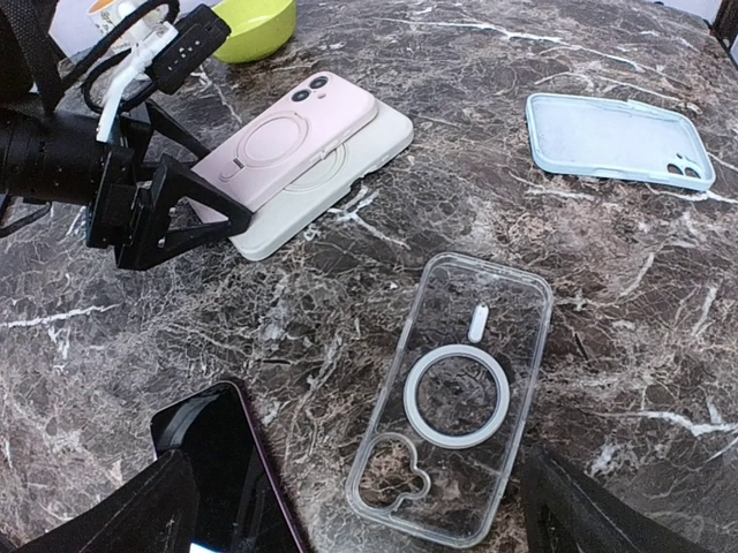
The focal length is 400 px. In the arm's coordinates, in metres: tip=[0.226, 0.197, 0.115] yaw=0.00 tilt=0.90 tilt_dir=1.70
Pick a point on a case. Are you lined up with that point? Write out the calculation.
Case: pixel (434, 492)
Where the gripper would land if lowered vertically: (395, 465)
Error right in the image ≈ 0.020 m
Error up in the image ≈ -0.016 m
Image right, in the arm's axes = (cos(yaw), sin(yaw)) = (cos(0.00), sin(0.00)) = (1.000, 0.000)
Image up, in the arm's axes = (-sin(yaw), cos(yaw)) = (0.000, 1.000)
Move = error right × image right + error up × image up = 0.020 × (1.000, 0.000) + (-0.016) × (0.000, 1.000) = (0.020, -0.016) m
Target = tip + move = (0.226, 0.197) + (0.020, -0.016) = (0.246, 0.181) m
Length of the move = √(0.020² + (-0.016)²) = 0.026 m
Lined up (within 0.02 m)? 0.026 ≥ 0.02, so no
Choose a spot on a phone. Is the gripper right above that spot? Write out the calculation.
Phone: pixel (326, 108)
Where the gripper would land if lowered vertically: (395, 465)
Error right in the image ≈ -0.036 m
Error up in the image ≈ 0.233 m
Image right, in the arm's axes = (cos(yaw), sin(yaw)) = (cos(0.00), sin(0.00)) = (1.000, 0.000)
Image up, in the arm's axes = (-sin(yaw), cos(yaw)) = (0.000, 1.000)
Move = error right × image right + error up × image up = -0.036 × (1.000, 0.000) + 0.233 × (0.000, 1.000) = (-0.036, 0.233) m
Target = tip + move = (0.226, 0.197) + (-0.036, 0.233) = (0.190, 0.430) m
Length of the move = √((-0.036)² + 0.233²) = 0.236 m
Lined up (within 0.02 m)? 0.236 ≥ 0.02, so no
